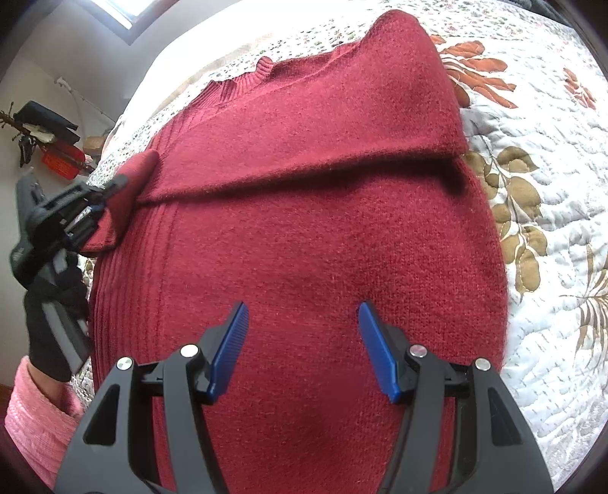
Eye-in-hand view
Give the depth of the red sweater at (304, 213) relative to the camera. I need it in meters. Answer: The estimated depth of the red sweater at (304, 213) from the camera is 0.150 meters.
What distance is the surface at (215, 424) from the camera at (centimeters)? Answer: The estimated depth of the surface at (215, 424) from the camera is 13.1 centimeters.
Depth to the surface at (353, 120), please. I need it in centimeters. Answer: In camera coordinates, the surface at (353, 120) has a depth of 14.6 centimeters.
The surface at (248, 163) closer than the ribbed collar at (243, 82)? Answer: Yes.
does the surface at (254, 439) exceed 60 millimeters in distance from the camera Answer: Yes.
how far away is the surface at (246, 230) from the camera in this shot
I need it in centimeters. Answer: The surface at (246, 230) has a depth from the camera of 16.6 centimeters.
